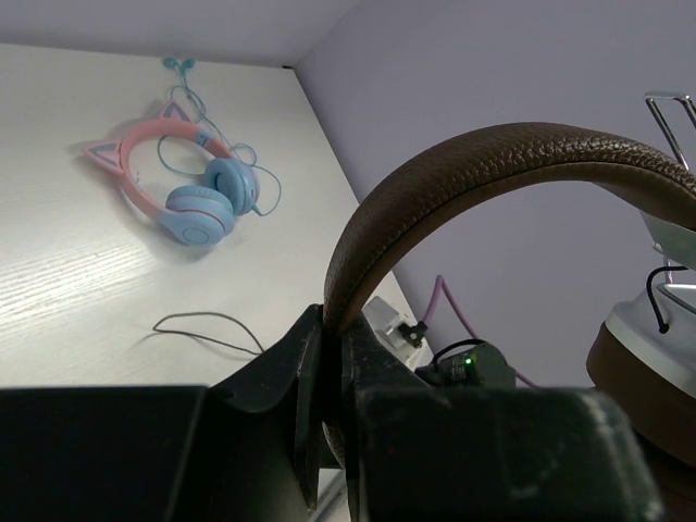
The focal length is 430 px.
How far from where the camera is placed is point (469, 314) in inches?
34.88

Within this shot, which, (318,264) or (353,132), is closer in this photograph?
(318,264)

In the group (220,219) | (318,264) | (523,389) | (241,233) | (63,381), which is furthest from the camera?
(318,264)

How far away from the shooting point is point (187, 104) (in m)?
0.67

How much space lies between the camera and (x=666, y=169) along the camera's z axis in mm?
105

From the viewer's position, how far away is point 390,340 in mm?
398

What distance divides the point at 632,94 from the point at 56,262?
802 mm

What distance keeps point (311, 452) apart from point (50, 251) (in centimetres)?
49.2

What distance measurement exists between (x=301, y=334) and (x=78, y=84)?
2.005ft

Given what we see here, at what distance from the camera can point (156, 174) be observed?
0.59 metres

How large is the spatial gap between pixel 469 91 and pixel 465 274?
346 mm

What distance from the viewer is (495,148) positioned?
4.08 inches

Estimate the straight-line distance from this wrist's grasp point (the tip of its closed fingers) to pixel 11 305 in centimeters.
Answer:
42.8

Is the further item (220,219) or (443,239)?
(443,239)

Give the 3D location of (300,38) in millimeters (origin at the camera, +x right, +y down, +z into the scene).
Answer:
(-99, -448, 829)

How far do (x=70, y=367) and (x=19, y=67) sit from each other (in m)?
0.36

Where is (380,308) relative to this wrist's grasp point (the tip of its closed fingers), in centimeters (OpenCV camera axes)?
(3.3, 2.3, 25.7)

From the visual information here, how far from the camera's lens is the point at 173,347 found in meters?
0.53

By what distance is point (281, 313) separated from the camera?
0.67 meters

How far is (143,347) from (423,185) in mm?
486

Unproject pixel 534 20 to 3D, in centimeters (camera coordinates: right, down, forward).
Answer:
(29.0, -39.1, 66.6)

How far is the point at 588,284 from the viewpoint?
0.74m

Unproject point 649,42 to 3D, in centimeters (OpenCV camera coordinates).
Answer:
(42.5, -31.9, 59.9)

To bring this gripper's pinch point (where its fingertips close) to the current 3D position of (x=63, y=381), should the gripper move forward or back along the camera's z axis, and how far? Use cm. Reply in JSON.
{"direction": "forward", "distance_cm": 28.1}

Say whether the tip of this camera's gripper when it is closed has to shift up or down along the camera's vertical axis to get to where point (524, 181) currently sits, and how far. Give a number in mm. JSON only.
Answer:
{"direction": "up", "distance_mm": 37}

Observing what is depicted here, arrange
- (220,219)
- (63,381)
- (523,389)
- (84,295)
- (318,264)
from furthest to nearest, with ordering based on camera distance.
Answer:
(318,264), (220,219), (84,295), (63,381), (523,389)
